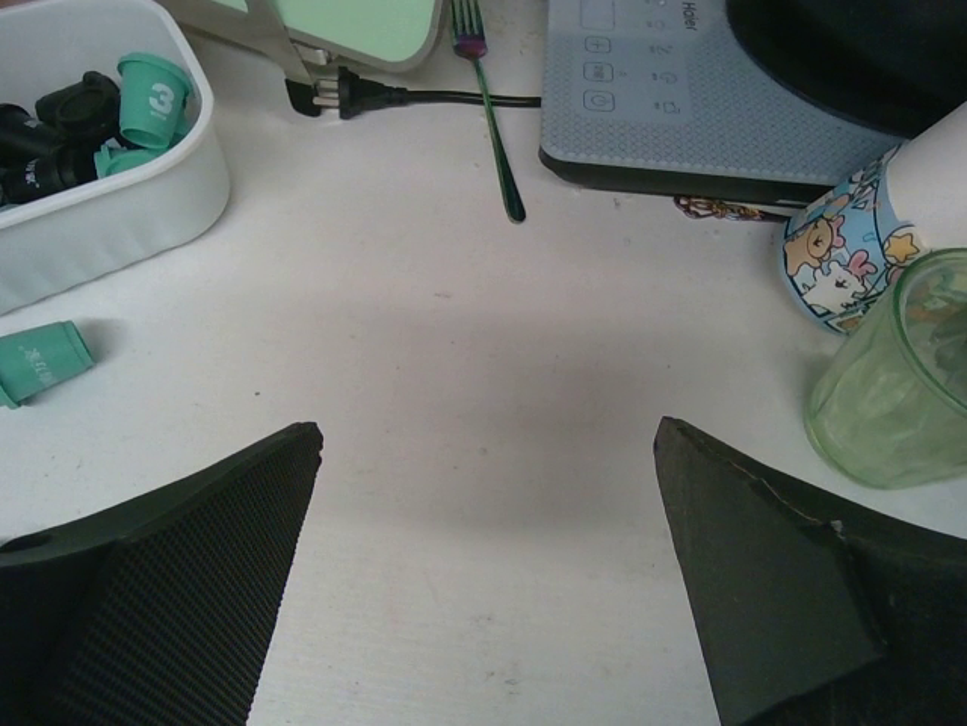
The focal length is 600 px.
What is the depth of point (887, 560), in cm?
6.3
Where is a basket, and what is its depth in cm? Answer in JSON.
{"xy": [106, 227], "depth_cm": 28.8}
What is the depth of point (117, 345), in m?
0.301
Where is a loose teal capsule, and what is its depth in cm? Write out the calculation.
Pixel: (38, 360)
Endpoints: (21, 332), (50, 388)
Apparent span = √((50 − 21)² + (388 − 332)²) = 63 px
Physical span ≈ 2.8 cm
Depth = focal length × physical span ÷ apparent span = 600 × 2.8 ÷ 63 = 26.7 cm
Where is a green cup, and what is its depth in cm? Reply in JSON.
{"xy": [899, 378], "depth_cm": 21.4}
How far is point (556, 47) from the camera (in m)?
0.351
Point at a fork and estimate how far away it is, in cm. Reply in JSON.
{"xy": [506, 174], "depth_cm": 36.5}
